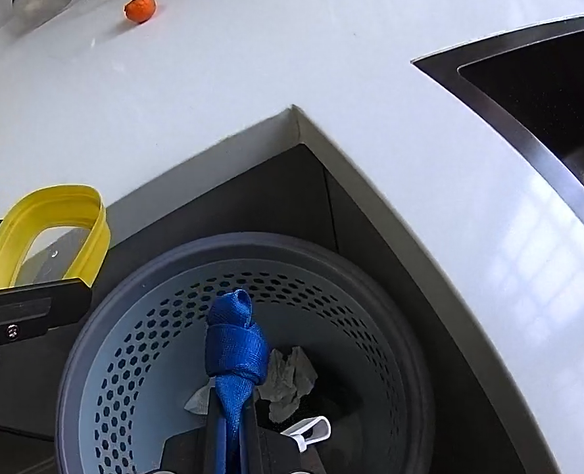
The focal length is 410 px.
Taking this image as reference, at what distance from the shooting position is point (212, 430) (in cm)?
8.9

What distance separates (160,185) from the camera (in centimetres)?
25.3

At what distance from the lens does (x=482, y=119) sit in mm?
228

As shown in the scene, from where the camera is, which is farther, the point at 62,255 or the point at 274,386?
the point at 274,386

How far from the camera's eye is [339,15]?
1.052 ft

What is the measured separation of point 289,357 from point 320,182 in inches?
7.50

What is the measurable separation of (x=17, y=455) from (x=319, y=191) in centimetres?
63.1

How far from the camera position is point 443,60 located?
26.6 centimetres

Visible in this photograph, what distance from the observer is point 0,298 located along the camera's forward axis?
4.24 inches

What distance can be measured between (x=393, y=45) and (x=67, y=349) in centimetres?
39.7

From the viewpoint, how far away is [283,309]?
0.359 metres

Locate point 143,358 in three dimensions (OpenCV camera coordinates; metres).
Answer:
(-0.131, 0.106, 0.328)

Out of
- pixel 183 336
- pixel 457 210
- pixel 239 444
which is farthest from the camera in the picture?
pixel 183 336

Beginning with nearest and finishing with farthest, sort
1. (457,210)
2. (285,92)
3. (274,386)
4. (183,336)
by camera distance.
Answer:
(457,210), (285,92), (183,336), (274,386)

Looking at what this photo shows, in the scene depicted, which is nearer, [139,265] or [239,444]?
[239,444]

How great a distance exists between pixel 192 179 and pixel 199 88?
0.265 ft

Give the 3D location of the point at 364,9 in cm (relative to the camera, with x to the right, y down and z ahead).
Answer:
(7.1, -20.7, 32.1)

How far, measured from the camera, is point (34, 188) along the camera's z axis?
0.274 m

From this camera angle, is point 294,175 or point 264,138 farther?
point 294,175

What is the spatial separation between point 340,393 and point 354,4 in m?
0.392

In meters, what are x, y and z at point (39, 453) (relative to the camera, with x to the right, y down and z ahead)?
(-0.427, 0.359, 0.515)

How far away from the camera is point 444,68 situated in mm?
261

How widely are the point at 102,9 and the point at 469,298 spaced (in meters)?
0.585
